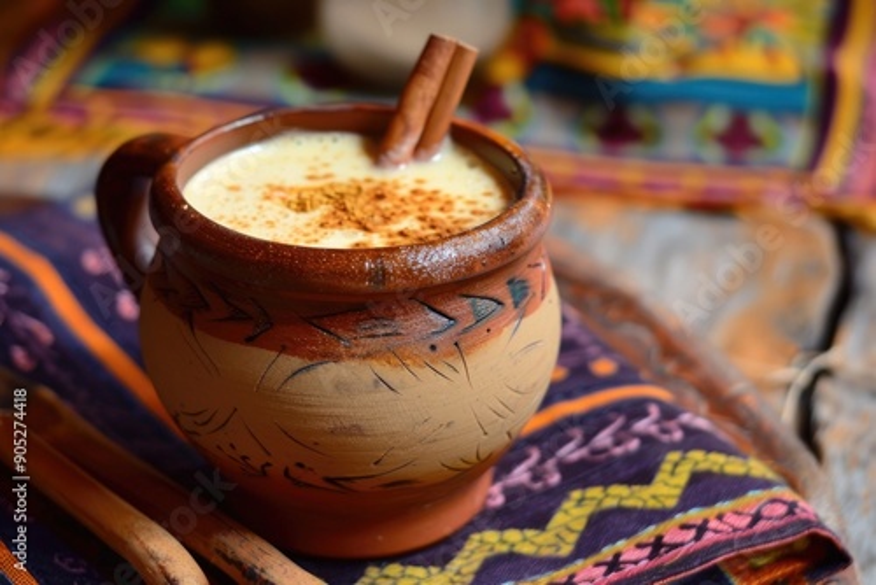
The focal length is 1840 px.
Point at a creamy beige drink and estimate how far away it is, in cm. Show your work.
Pixel: (346, 191)
Edges: (184, 188), (510, 198)
Size in pixels = √((510 - 184)² + (198 - 188)²) = 326 px
Actual size ≈ 8.6 cm
Distance from the camera = focal length · actual size / size in pixels = 1840 · 8.6 / 326 = 48.5 cm
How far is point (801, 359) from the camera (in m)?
0.65
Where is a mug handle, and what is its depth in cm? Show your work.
Pixel: (132, 202)
Edges: (128, 286), (141, 137)
Size in pixels = √((141 - 128)² + (286 - 137)²) = 150 px
Actual size ≈ 4.1 cm
Distance from the camera = focal length · actual size / size in pixels = 1840 · 4.1 / 150 = 50.3 cm
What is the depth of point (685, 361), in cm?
58.7
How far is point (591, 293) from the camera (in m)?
0.62
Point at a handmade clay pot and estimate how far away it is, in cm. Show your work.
Pixel: (339, 344)
Edges: (100, 214), (514, 438)
Size in pixels = √((514 - 100)² + (438 - 214)²) = 471 px
Actual size ≈ 11.6 cm
Distance from the camera = focal length · actual size / size in pixels = 1840 · 11.6 / 471 = 45.3 cm
